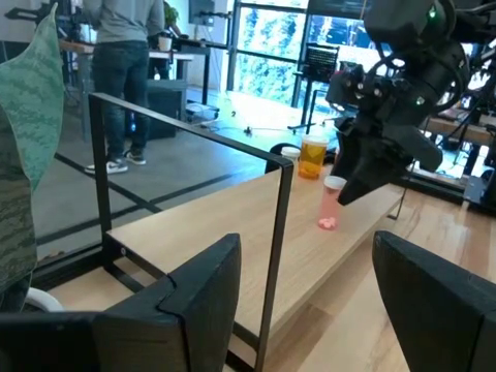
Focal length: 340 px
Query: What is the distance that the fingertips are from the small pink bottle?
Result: about 313 mm
